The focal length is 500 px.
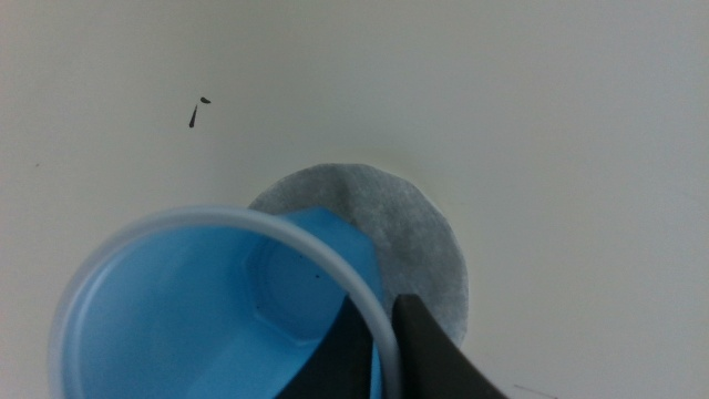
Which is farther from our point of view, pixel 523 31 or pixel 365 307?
pixel 523 31

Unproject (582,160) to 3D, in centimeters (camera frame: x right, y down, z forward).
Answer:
(6.6, -1.1, 14.7)

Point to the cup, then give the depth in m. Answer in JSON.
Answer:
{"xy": [189, 316], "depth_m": 0.142}

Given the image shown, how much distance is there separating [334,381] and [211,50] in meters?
0.131

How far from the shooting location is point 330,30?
164mm

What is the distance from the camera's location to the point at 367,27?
161mm

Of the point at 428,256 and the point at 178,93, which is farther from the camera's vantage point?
the point at 178,93

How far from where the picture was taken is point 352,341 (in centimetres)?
9.4

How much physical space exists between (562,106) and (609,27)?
0.025 metres

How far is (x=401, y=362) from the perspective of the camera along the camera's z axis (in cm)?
10.0

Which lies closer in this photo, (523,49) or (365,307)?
(365,307)

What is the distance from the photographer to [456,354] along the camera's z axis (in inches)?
3.50

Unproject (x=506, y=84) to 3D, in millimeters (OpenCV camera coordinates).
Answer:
(46, -34, 151)

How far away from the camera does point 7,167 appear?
19.3 cm

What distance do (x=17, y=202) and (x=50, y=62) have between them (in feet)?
0.179

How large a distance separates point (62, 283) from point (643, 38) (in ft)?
0.684

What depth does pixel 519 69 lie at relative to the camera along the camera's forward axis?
150 millimetres

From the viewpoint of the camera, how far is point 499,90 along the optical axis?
0.151m

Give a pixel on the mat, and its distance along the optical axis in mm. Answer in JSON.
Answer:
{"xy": [415, 239], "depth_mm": 150}
